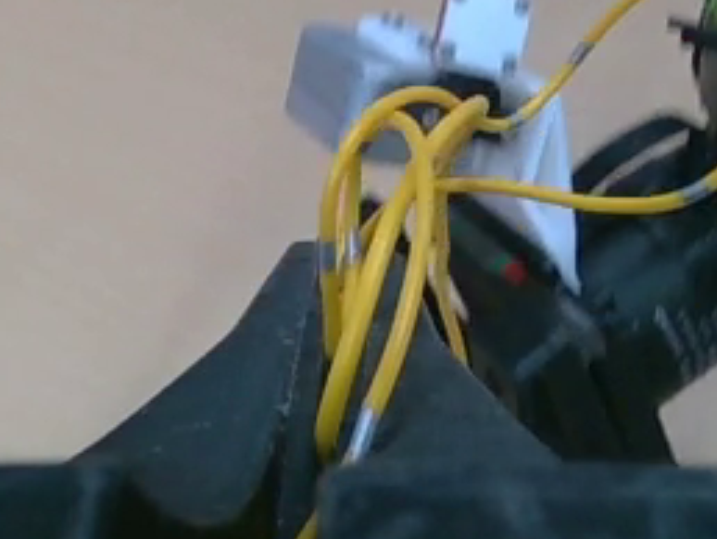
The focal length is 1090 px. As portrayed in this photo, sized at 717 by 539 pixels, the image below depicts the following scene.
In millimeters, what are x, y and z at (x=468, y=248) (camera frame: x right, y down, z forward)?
(28, -6, 282)

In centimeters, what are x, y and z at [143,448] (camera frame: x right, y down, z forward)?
(-1.6, 1.3, 8.2)

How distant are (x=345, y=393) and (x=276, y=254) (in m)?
0.450

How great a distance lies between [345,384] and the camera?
96 millimetres

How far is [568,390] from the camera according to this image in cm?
26.3

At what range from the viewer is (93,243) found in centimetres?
54.7

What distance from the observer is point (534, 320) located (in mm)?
261

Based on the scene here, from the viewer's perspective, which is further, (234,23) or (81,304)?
(234,23)

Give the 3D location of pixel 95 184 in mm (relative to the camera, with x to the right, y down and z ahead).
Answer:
(-135, -44, 565)

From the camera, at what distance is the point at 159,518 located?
0.140 feet

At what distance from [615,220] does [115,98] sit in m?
0.368

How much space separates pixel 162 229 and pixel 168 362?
0.073 metres

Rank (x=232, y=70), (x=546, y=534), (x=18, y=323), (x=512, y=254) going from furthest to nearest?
1. (x=232, y=70)
2. (x=18, y=323)
3. (x=512, y=254)
4. (x=546, y=534)

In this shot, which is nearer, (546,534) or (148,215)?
(546,534)

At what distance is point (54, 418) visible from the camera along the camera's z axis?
1.644ft

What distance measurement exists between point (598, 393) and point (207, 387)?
19.4 cm

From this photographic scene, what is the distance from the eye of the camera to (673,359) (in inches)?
11.50

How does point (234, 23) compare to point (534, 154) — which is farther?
point (234, 23)

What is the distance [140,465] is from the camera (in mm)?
78

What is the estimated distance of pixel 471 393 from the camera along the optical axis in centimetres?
9.3

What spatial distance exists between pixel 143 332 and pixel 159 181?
0.085 metres

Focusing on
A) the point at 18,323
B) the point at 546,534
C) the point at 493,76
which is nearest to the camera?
the point at 546,534

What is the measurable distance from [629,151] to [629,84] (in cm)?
29.2
